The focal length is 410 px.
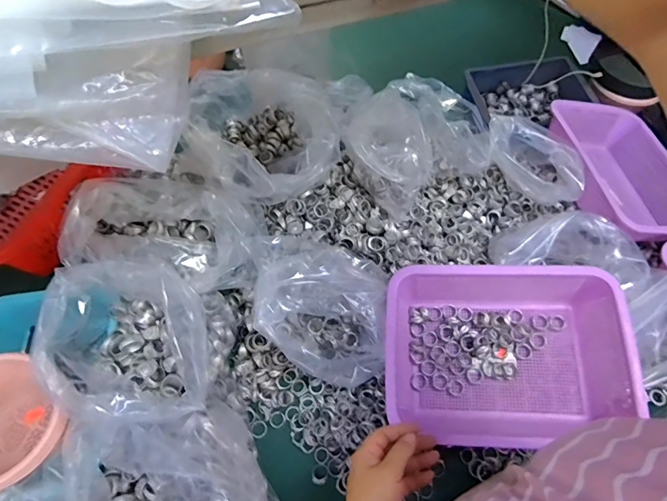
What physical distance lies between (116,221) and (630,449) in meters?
0.698

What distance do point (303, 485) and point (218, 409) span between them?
0.159 meters

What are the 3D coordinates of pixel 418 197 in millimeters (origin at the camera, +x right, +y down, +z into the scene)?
(150, -93, 714)

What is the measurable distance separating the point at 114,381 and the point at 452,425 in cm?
42.8

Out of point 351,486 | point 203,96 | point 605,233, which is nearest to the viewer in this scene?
point 351,486

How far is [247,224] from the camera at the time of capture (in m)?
0.654

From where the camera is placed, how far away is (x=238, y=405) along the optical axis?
59.4 cm

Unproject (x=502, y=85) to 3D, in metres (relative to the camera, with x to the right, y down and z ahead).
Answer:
(0.371, -0.360, 0.875)

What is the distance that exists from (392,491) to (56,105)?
0.401 meters

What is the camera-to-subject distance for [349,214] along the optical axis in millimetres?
673

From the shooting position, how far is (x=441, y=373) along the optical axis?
57.0 centimetres

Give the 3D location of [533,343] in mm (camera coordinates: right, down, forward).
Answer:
(283, 131, 563)

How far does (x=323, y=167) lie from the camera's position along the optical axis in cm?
66.2

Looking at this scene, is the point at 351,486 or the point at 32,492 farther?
the point at 32,492

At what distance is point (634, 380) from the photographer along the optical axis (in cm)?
46.4

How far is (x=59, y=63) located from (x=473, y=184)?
0.646 m

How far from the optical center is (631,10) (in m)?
0.180

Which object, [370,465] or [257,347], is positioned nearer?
[370,465]

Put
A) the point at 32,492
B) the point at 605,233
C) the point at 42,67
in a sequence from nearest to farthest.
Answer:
1. the point at 42,67
2. the point at 32,492
3. the point at 605,233

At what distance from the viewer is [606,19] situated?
19.4cm

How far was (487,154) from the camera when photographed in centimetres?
62.1

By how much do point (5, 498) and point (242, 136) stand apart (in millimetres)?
624

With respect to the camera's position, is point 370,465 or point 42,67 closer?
point 42,67
